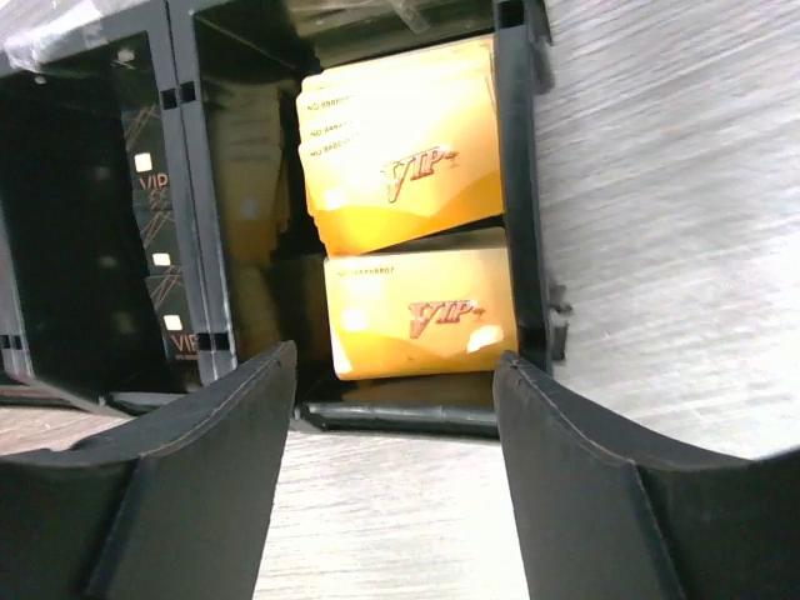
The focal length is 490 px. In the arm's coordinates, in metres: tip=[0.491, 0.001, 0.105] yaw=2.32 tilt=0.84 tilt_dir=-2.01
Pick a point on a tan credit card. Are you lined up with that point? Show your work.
Tan credit card: at (420, 311)
Spot straight below the gripper: (455, 325)
Offset right in the image ≈ -0.016 m
Offset up in the image ≈ 0.005 m
Image right, in the arm's axes = (cos(yaw), sin(yaw)) = (cos(2.32), sin(2.32)) = (-0.681, 0.732)
Image up, in the arm's axes = (-sin(yaw), cos(yaw)) = (-0.732, -0.681)
Move = offset right × image right + offset up × image up = -0.016 × (-0.681, 0.732) + 0.005 × (-0.732, -0.681) = (0.007, -0.015) m
New position = tip + move = (0.491, 0.001) + (0.007, -0.015) = (0.498, -0.014) m
Length of the move = √(0.007² + (-0.015)²) = 0.017 m
Lined up (within 0.02 m)? 0.017 < 0.02, so yes
